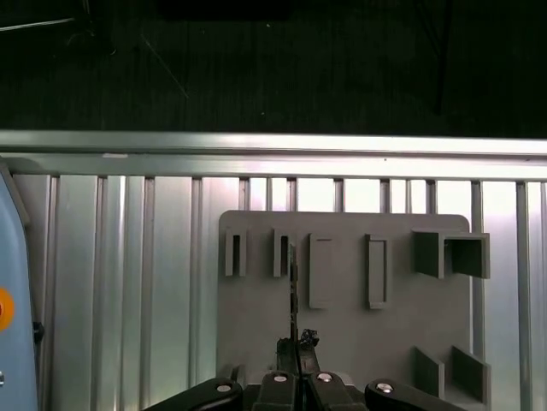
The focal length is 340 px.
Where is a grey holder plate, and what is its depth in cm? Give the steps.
Position in the image: (385, 284)
Opposite edges: (218, 306), (469, 311)
Span in the image = √((469 - 218)² + (311 - 306)²) = 251 px
Actual span ≈ 20.7 cm
Distance = focal length × actual span / span in the image = 340 × 20.7 / 251 = 28.0 cm
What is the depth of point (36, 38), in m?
1.07
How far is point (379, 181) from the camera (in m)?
0.29
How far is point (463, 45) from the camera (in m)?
1.10
